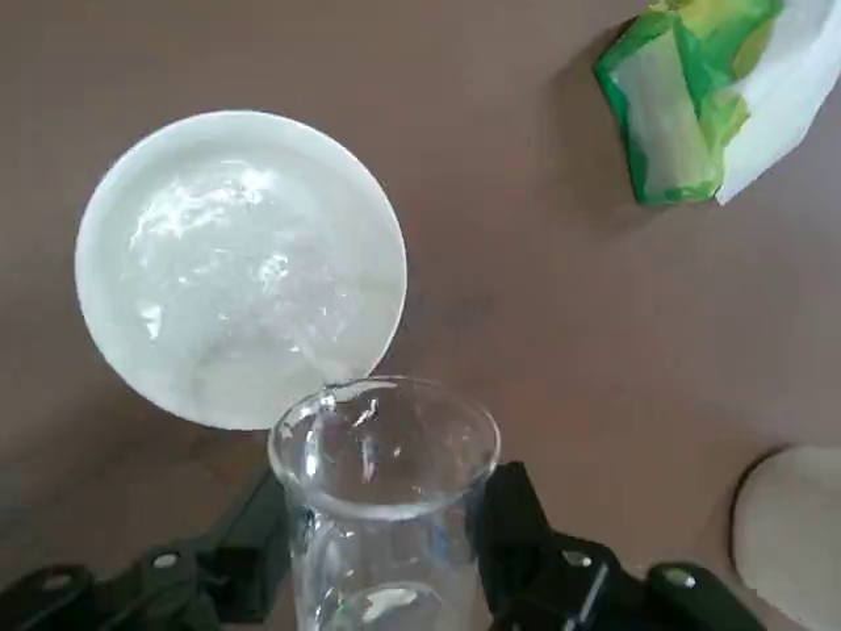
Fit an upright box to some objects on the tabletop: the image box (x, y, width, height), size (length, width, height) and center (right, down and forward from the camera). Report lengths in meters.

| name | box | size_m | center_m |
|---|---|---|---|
| white round object | [75, 112, 331, 318] | [0.114, 0.110, 0.049] | [-0.071, -0.019, 0.211] |

